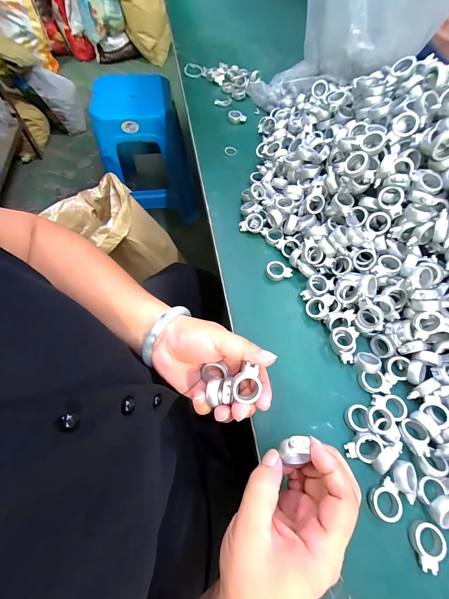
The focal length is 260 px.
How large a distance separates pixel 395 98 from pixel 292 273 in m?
0.251

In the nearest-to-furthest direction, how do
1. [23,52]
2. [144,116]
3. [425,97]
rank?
[425,97], [144,116], [23,52]

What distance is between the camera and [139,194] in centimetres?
114.0

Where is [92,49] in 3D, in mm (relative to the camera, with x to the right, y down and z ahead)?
(-926, -1765, 1901)

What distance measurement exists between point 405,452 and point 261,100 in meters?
0.623

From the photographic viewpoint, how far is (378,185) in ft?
1.000

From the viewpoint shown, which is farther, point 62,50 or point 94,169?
point 62,50

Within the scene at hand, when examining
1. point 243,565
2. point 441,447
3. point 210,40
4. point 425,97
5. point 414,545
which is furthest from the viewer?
point 210,40

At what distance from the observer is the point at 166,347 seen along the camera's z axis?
24.1cm

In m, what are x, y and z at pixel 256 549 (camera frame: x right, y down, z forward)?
(0.020, 0.157, 0.159)

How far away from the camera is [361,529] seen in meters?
0.224

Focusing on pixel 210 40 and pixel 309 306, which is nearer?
pixel 309 306

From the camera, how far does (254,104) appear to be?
537 millimetres

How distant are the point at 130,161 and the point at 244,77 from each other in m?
1.020

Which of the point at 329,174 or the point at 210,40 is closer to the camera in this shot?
the point at 329,174

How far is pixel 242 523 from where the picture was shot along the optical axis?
0.168m

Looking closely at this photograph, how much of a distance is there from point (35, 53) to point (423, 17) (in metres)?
2.282

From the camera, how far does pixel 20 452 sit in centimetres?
12.8

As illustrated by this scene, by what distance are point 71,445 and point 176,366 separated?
0.108 metres

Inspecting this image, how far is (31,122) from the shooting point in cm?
143.6

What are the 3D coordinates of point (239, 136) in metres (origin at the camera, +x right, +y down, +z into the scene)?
(0.028, -0.299, 0.483)

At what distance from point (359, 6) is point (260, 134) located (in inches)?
7.88

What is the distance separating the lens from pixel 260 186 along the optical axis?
0.391m
